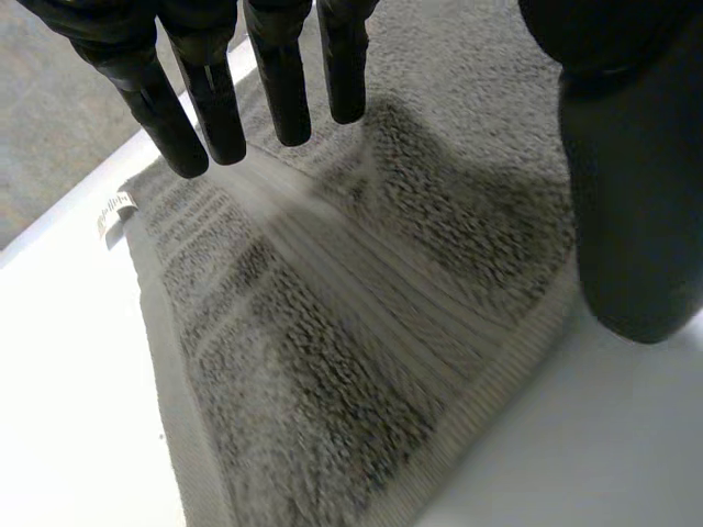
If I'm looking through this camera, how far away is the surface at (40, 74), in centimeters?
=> 57.1
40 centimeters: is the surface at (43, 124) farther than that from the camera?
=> Yes
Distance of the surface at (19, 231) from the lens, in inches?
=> 24.6
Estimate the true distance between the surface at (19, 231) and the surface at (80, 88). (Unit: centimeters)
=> 22.7
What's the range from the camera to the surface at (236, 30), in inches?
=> 25.8
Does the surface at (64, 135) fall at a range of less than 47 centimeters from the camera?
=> No
